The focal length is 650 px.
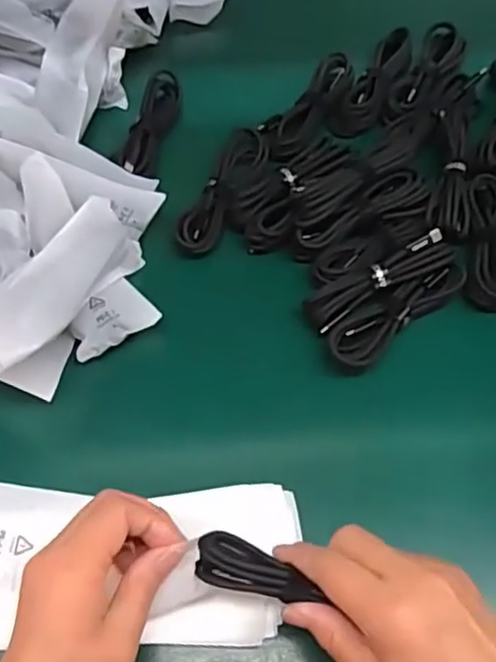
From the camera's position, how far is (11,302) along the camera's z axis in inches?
15.32

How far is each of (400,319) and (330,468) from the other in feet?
0.36

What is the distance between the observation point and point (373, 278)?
45.3cm

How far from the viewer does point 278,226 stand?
0.47 m

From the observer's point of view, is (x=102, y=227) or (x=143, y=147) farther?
(x=143, y=147)

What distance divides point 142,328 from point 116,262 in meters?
0.05

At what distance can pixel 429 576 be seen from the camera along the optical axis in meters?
0.30

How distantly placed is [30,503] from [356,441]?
0.21 metres

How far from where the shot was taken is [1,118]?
49.3cm

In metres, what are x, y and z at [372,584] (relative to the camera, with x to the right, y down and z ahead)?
(0.058, 0.118, 0.298)

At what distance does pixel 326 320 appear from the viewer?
44.4 centimetres

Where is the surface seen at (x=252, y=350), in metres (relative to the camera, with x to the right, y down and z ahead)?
(0.003, 0.014, 0.454)

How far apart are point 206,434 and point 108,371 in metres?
0.08

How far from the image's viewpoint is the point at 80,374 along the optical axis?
434mm

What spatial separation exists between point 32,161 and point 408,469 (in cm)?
32.9

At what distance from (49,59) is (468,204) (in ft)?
1.13

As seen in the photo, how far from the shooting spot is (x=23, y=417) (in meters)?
0.42

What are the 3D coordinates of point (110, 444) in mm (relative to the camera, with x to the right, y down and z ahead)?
(-92, 76, 425)

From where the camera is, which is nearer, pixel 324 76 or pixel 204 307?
pixel 204 307

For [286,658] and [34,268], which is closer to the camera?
[286,658]

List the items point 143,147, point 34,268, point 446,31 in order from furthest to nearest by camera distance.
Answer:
point 446,31 → point 143,147 → point 34,268

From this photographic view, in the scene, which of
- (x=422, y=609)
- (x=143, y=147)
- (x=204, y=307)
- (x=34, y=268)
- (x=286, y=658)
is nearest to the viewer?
(x=422, y=609)

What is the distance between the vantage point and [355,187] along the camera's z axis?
0.48 meters
